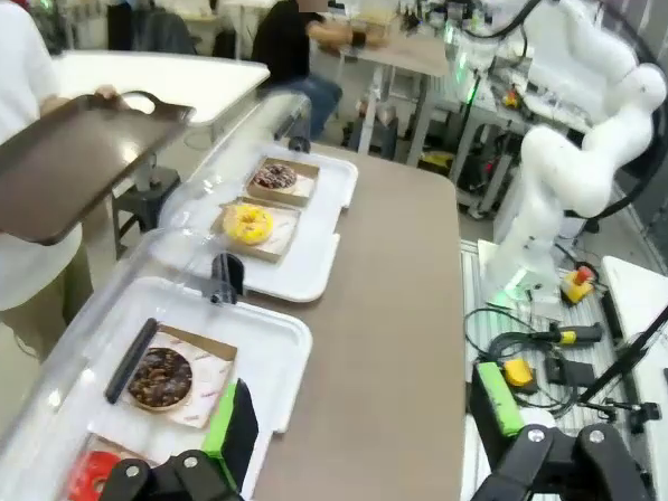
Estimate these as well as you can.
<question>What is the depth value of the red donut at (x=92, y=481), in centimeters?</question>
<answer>35.0 centimeters.</answer>
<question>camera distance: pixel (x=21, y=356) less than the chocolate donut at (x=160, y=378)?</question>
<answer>No.</answer>
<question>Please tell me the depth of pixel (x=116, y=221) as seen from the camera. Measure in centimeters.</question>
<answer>160.9 centimeters.</answer>
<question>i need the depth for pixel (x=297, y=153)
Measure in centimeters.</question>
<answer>95.5 centimeters.</answer>
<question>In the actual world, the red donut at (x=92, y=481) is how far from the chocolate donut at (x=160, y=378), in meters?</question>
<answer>0.165 meters.</answer>
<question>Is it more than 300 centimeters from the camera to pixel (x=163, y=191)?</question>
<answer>No.</answer>
